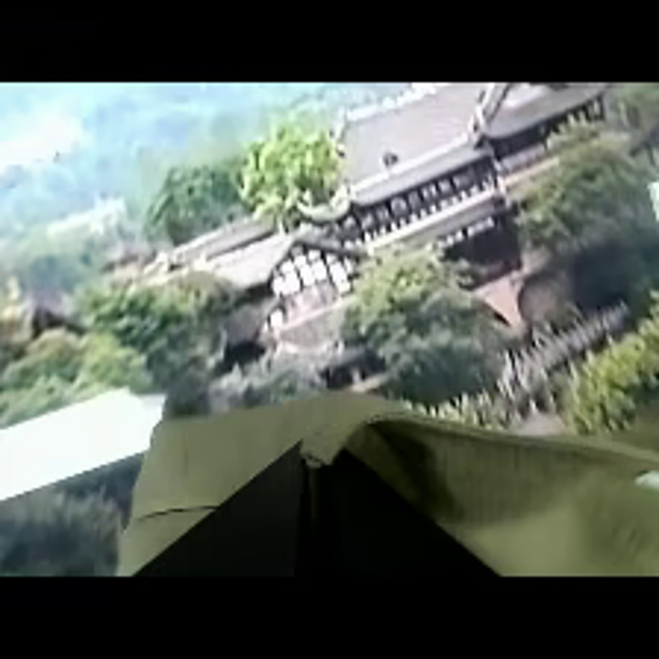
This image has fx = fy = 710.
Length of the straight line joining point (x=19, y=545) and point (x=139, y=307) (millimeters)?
56 mm
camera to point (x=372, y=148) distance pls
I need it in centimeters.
15.1 cm
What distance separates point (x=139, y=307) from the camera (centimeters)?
15.0 cm
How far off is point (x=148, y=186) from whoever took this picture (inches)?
5.8 in
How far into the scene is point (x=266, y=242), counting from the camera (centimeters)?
15.1 cm
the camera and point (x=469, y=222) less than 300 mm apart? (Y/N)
Y
